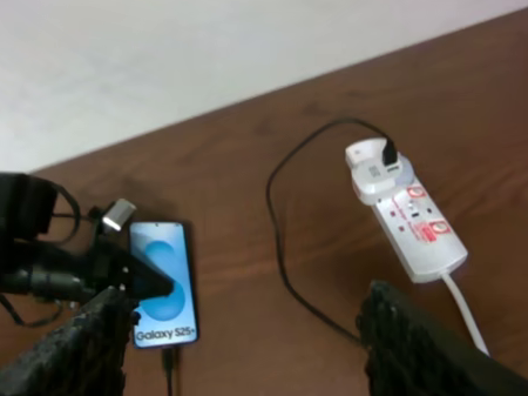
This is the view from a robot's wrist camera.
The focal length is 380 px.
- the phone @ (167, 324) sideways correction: 8 cm left.
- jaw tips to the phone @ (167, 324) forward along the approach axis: 27 cm.
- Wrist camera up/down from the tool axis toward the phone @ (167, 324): Down.
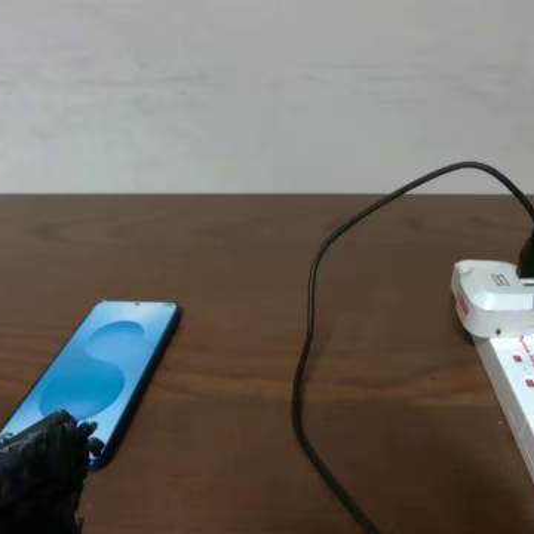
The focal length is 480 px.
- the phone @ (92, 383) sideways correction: 14 cm left.
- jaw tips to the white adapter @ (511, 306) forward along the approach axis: 21 cm.
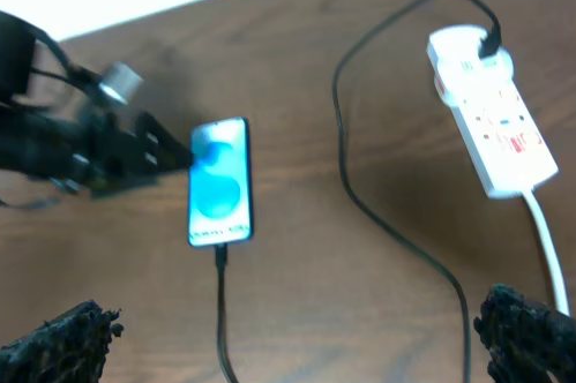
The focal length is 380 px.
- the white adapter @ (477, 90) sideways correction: 19 cm right.
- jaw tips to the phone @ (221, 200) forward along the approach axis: 32 cm.
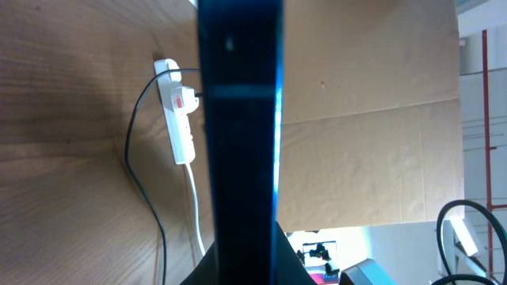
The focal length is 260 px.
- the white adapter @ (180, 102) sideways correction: 14 cm left.
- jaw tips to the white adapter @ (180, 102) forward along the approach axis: 40 cm.
